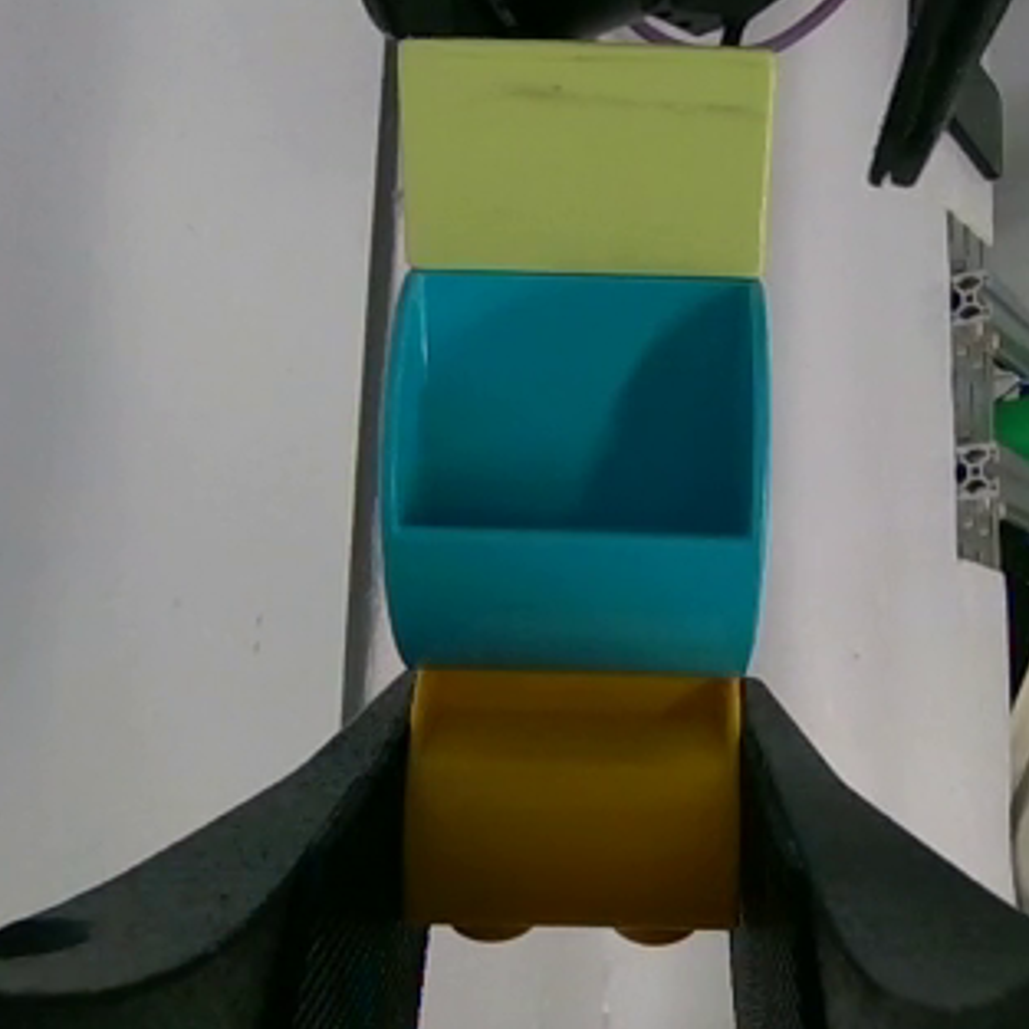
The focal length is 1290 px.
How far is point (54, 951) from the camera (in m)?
0.073
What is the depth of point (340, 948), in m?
0.094
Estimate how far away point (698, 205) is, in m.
0.105
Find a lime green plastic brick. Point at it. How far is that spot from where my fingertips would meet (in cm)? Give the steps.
Where the fingertips would meet: pixel (585, 700), depth: about 14.9 cm
Lime green plastic brick: pixel (550, 152), depth: about 10.4 cm
Forward = object depth - fingertip depth = 10.4 - 14.9 = -4.5 cm
Right of the fingertips: about -0.1 cm
Down from the fingertips: about -4.9 cm
Straight-line distance = sqrt(forward^2 + right^2 + down^2) = sqrt((-4.5)^2 + (-0.1)^2 + (-4.9)^2) = 6.7 cm
